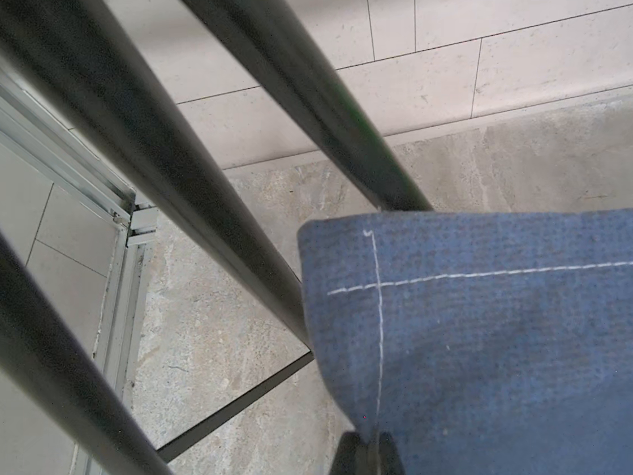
Say which is nearer to the lens: the spot at 511,249 or the spot at 47,228.
The spot at 511,249.
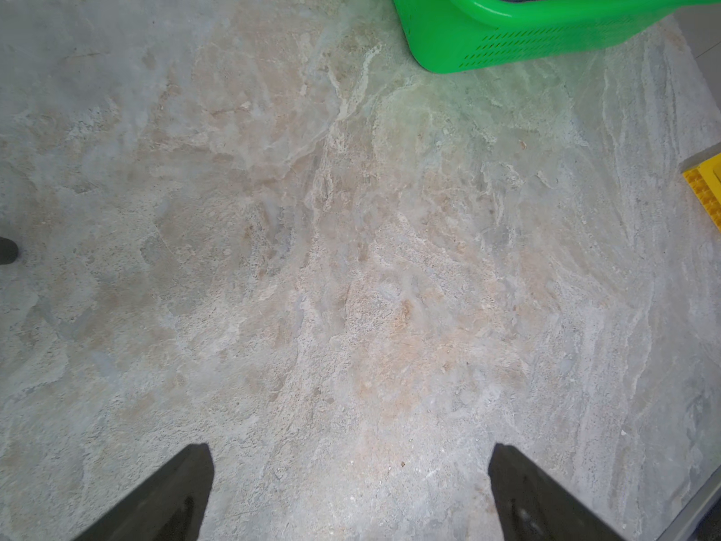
Say which is nearer to the lens: the spot at 615,66 or the spot at 330,119.
The spot at 330,119.
